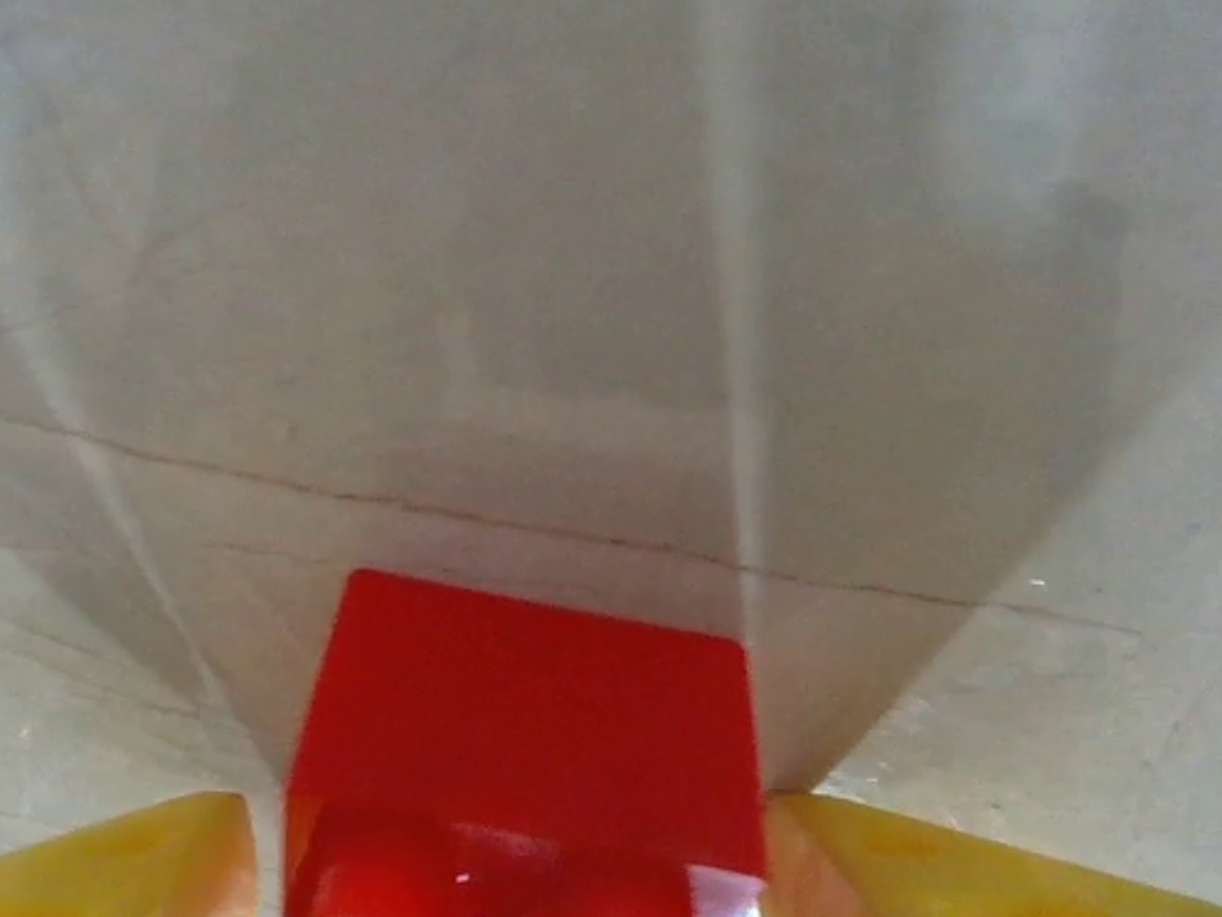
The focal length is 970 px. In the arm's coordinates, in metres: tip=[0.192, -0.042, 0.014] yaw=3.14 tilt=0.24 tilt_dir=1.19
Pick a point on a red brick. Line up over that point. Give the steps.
Red brick: at (526, 782)
Spot straight below the gripper: (506, 842)
Gap right in the image ≈ 0.002 m
Gap up in the image ≈ 0.030 m
Image right, in the arm's axes = (cos(yaw), sin(yaw)) = (cos(3.14), sin(3.14)) = (-1.000, 0.002)
Image up, in the arm's axes = (-sin(yaw), cos(yaw)) = (-0.002, -1.000)
Move = gap right · image right + gap up · image up = 0.002 · (-1.000, 0.002) + 0.030 · (-0.002, -1.000) = (-0.002, -0.030) m
New position = tip + move = (0.192, -0.042) + (-0.002, -0.030) = (0.190, -0.072) m
Length of the move = √((-0.002)² + (-0.030)²) = 0.030 m
Lined up to begin with (within 0.02 m)? 0.030 ≥ 0.02, so no
